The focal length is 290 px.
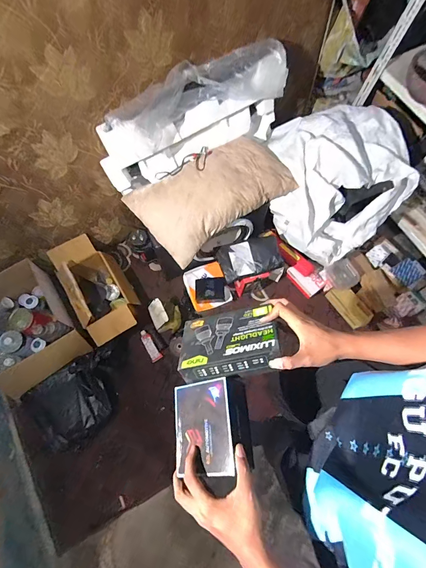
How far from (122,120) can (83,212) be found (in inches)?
18.65

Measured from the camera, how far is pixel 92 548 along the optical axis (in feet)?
3.747

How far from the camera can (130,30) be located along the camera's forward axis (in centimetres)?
85.9

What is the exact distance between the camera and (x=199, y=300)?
141.7 cm

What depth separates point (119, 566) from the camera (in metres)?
1.128

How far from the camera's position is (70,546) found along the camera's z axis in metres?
1.145

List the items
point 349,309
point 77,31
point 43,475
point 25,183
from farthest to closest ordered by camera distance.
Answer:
point 349,309, point 43,475, point 25,183, point 77,31

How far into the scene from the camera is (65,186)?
1.153 meters

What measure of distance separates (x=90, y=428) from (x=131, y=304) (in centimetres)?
54.2

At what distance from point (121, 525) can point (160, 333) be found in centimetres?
78.0

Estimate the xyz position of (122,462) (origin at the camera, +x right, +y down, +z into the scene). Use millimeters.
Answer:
(-379, 748, 1223)

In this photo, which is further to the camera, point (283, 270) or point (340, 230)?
point (283, 270)

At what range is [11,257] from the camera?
1257 mm

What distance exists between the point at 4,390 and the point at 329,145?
1.723 metres

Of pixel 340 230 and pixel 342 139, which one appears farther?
pixel 340 230

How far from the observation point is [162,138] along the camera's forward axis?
1057 millimetres

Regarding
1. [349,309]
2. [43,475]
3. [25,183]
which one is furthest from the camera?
[349,309]

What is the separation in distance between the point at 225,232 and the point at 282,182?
34.8 cm

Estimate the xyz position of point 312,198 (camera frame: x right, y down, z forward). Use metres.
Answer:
(0.413, -0.356, 1.214)

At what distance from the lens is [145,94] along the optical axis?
1.014 meters

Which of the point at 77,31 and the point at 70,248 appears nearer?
the point at 77,31

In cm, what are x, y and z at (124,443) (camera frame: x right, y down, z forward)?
(-37.3, 67.1, 122.4)

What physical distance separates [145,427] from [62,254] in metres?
0.851
